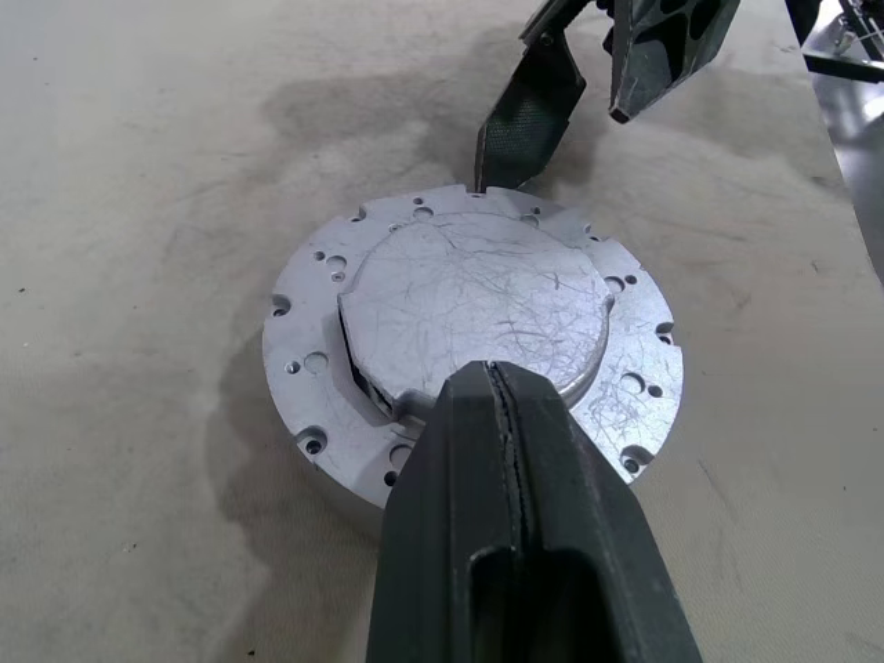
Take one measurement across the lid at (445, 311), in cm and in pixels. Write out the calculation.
Real span ≈ 6.0 cm
Edges: (344, 325), (610, 291)
Span in pixels = sqrt((610 - 344)^2 + (325 - 291)^2) = 268 px
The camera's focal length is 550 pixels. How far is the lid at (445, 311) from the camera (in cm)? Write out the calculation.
Depth = focal length * real span / span in pixels = 550 * 6.0 / 268 = 12.3 cm
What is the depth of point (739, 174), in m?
0.217
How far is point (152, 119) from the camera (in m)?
0.208
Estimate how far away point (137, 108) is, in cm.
21.1
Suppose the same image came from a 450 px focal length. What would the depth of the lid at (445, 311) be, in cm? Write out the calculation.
Depth = focal length * real span / span in pixels = 450 * 6.0 / 268 = 10.1 cm
